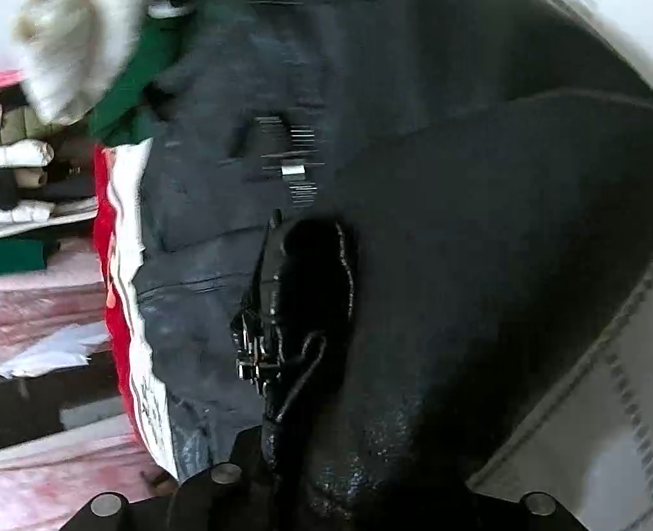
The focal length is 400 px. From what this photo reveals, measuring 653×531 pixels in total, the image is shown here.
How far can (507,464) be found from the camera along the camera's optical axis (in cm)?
12.2

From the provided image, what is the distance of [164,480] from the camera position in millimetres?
2004

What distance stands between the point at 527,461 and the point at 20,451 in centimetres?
256.9

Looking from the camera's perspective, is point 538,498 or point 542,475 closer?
point 538,498

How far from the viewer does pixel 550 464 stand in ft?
0.361

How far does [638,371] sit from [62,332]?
2182 mm

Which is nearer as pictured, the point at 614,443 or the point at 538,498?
the point at 538,498

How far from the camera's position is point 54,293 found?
1570mm

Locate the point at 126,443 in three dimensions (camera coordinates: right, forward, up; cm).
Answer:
(-118.2, 195.4, -103.7)

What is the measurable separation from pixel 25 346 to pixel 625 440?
2265 millimetres

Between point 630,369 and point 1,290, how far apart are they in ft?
6.630

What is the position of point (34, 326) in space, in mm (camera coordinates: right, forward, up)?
(-1511, 1631, -293)

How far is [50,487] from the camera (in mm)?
1608

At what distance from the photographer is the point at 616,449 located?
91mm

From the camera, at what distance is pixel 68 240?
1605 millimetres

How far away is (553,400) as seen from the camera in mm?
110

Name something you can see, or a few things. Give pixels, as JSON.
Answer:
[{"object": "jacket", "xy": [452, 245]}]
